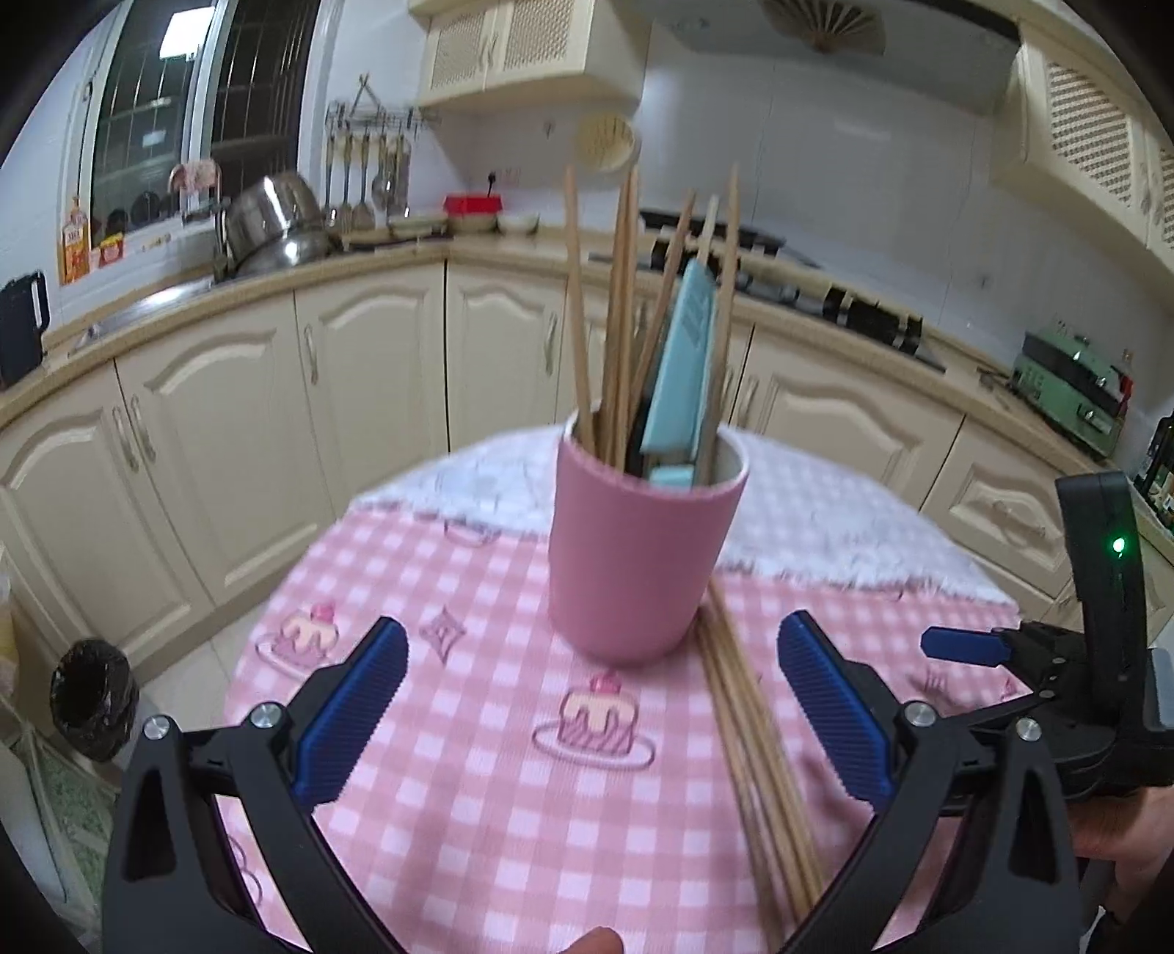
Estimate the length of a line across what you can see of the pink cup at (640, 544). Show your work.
True size ≈ 7.5 cm
Opposite edges: (550, 536), (719, 551)
Size in the image = √((719 − 550)² + (551 − 536)²) = 170 px
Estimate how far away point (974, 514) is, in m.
0.595
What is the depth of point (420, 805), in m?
0.144
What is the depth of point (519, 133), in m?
1.303
